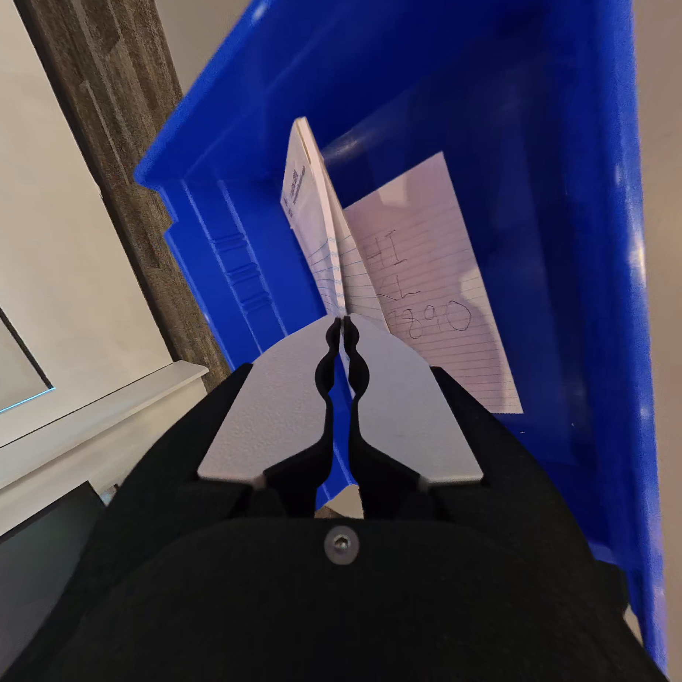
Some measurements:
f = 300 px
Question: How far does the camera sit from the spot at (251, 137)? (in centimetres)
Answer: Approx. 16.5 cm

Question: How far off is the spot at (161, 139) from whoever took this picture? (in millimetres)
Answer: Approx. 149 mm

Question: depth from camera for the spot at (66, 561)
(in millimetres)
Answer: Approx. 991 mm

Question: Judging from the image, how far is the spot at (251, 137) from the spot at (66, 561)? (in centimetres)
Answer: Approx. 144.4 cm

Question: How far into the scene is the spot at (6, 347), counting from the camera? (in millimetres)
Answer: Approx. 1740 mm

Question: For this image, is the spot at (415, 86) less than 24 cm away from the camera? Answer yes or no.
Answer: Yes

